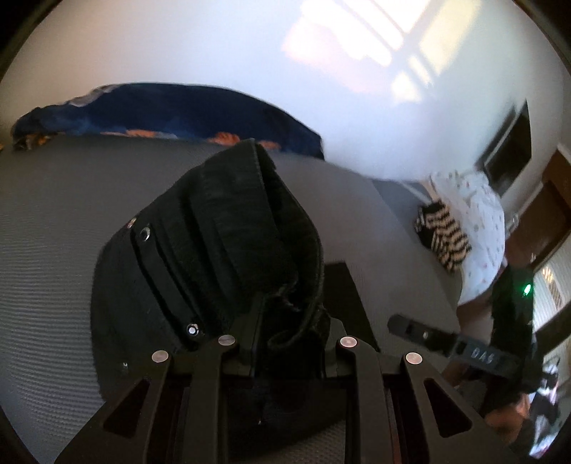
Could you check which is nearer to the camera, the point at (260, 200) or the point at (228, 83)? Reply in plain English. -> I'd say the point at (260, 200).
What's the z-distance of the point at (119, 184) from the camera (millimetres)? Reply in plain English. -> Maybe 279 mm.
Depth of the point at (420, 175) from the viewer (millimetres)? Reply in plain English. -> Somewhere near 826 mm.
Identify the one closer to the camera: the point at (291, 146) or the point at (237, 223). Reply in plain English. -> The point at (237, 223) is closest.
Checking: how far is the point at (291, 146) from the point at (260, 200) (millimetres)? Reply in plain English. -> Best guess: 455 mm.
